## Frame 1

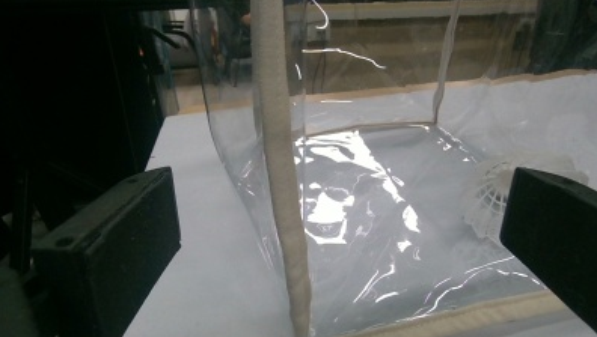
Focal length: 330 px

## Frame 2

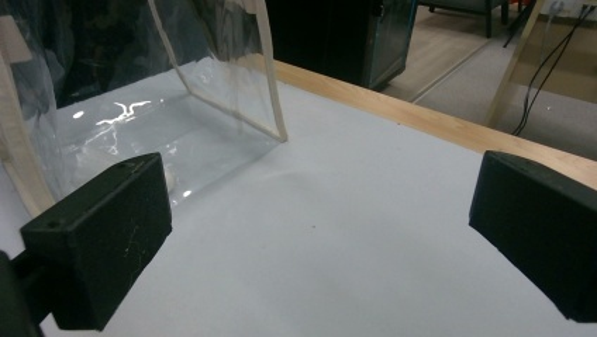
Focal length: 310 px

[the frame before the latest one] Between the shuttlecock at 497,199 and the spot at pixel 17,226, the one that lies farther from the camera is the spot at pixel 17,226.
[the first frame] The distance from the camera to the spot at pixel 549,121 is 403 mm.
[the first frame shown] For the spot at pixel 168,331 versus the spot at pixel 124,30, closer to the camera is the spot at pixel 168,331.
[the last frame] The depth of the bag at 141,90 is 492 mm.
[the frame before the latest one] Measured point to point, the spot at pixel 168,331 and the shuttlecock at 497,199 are 240 mm apart.
